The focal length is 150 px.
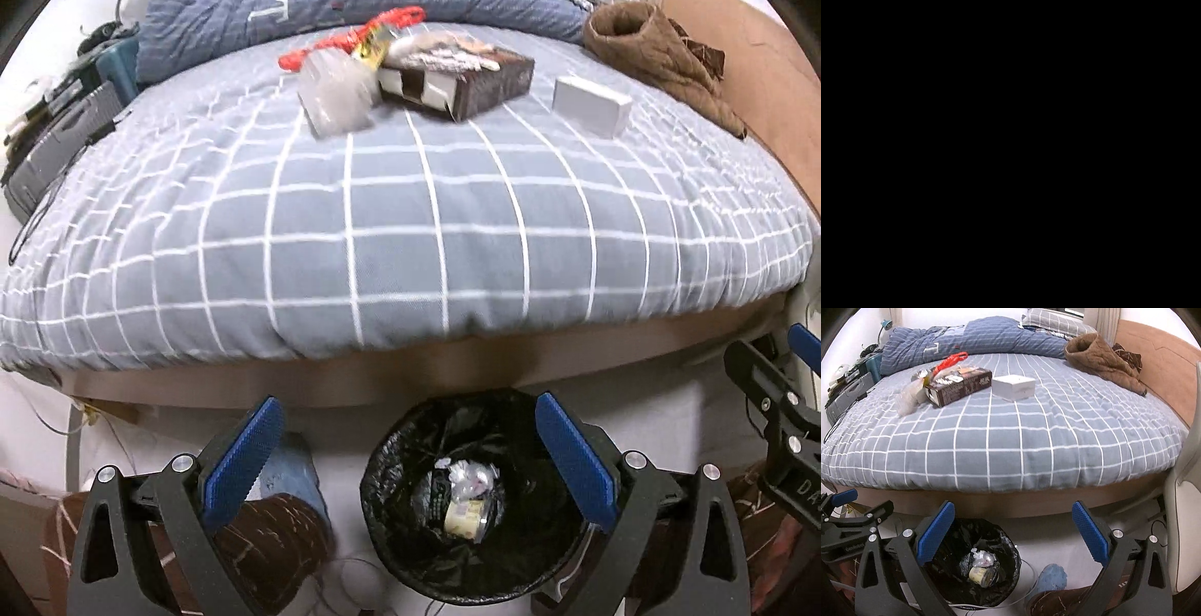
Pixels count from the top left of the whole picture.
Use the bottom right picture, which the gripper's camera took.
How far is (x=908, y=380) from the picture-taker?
0.461 meters

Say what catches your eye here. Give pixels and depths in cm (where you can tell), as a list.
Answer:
- rolled blue quilt (968, 339)
- grey case (846, 395)
- grey checked bedspread (1010, 431): 21.8 cm
- small yellow cup (978, 573): 41.3 cm
- brown garment (1101, 360): 47.8 cm

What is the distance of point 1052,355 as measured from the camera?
780mm

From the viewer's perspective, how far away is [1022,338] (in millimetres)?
690

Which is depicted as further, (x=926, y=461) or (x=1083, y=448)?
(x=1083, y=448)

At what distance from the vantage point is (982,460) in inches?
7.95

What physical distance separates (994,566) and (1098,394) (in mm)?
707

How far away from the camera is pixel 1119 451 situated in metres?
0.224

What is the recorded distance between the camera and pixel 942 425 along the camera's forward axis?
218 millimetres

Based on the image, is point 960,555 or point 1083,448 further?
point 960,555

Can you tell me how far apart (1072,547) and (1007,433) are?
60.8 cm

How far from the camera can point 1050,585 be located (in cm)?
39.9

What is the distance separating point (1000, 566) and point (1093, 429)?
442 millimetres

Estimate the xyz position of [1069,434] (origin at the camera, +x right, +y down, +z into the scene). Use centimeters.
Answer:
(9.1, -4.7, 22.9)

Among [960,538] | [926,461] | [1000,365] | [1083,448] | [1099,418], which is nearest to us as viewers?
[926,461]

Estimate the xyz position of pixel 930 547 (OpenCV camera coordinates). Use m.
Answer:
(-0.051, 0.051, 0.066)

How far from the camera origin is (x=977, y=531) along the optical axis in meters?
0.402

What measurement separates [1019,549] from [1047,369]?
0.768 metres
